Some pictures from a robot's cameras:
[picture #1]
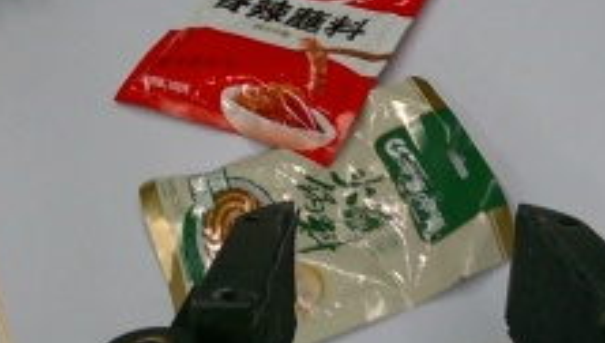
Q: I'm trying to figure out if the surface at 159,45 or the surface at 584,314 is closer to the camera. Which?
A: the surface at 584,314
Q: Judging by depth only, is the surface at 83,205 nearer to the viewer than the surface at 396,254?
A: nope
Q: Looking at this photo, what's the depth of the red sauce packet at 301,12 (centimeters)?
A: approximately 40.2 centimetres
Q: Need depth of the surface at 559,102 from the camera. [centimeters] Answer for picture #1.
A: approximately 34.4 centimetres
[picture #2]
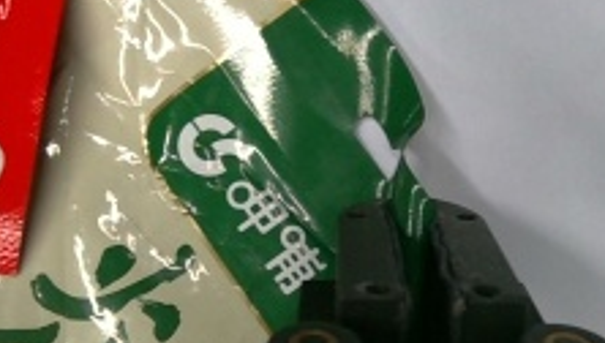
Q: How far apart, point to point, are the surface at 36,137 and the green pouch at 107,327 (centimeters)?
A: approximately 3.7 centimetres
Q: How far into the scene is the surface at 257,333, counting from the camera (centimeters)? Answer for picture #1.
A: approximately 7.1 centimetres
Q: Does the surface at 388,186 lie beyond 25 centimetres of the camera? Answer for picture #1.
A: yep
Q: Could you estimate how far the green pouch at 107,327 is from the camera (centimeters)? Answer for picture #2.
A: approximately 11.1 centimetres
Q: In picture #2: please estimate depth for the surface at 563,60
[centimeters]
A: approximately 10.9 centimetres
